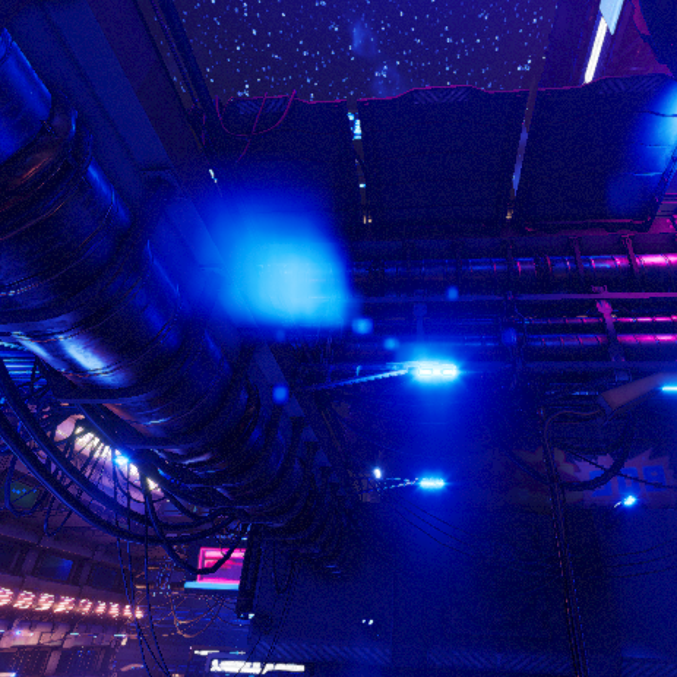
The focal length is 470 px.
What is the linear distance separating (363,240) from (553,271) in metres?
5.82

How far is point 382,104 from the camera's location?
37.3 ft

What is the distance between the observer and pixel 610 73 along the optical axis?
28.7m

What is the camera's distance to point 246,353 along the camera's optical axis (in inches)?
297

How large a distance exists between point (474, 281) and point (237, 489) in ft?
28.7

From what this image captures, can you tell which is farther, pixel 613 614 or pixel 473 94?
pixel 613 614

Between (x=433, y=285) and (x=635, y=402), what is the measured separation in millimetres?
9486

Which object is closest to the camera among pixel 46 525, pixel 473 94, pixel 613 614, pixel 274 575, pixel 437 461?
pixel 473 94

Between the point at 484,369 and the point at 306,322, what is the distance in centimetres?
573

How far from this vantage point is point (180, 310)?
5874 millimetres

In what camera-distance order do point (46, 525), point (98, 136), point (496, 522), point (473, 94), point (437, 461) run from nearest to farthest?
1. point (98, 136)
2. point (473, 94)
3. point (46, 525)
4. point (496, 522)
5. point (437, 461)

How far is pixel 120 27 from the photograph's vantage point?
4.26m

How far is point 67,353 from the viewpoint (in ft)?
16.8

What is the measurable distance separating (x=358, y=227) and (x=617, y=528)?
1680 cm

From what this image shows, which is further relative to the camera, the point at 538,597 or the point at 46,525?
the point at 538,597

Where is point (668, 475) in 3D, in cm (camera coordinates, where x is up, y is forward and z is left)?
(-684, 2202, -1654)

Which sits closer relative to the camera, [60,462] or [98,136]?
[98,136]

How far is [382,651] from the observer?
18533 millimetres

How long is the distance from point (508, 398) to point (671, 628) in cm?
1287

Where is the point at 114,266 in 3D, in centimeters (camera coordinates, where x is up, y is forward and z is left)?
(68, 457, 207)

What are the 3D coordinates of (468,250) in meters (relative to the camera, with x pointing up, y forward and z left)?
(2.81, 14.57, -4.19)

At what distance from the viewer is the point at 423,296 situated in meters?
14.0

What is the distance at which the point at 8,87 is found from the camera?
11.6ft
